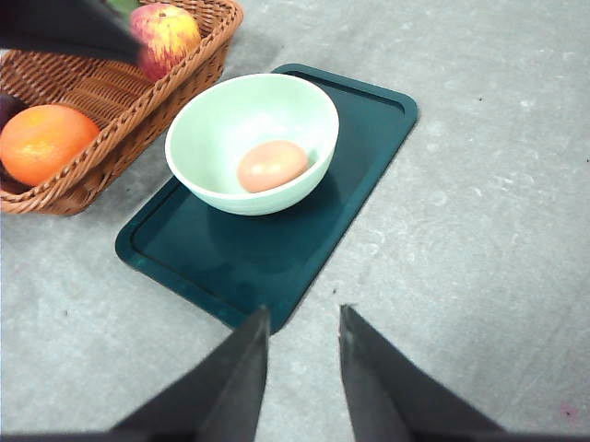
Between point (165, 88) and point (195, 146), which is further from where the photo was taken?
point (165, 88)

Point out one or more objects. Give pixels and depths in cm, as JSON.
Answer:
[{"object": "egg", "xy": [273, 165], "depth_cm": 31.8}]

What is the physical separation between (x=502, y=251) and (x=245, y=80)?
0.24 m

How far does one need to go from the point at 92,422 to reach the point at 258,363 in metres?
0.24

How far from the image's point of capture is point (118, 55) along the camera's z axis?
0.17 metres

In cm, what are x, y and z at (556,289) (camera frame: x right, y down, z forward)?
(17.5, 4.8, 28.9)

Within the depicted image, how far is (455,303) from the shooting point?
0.29m

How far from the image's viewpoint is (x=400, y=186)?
35.3cm

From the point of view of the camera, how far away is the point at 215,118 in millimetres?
347

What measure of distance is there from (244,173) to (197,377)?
25.6 centimetres

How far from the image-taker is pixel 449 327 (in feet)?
0.93

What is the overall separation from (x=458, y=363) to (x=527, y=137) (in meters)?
0.21

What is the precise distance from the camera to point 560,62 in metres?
0.41

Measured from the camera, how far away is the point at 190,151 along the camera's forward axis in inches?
13.05

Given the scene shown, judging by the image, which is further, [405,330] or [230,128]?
[230,128]

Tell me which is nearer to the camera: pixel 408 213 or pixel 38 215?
pixel 408 213

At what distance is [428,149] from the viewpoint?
14.64 inches

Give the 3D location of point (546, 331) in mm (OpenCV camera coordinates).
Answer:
(159, 74, 275)
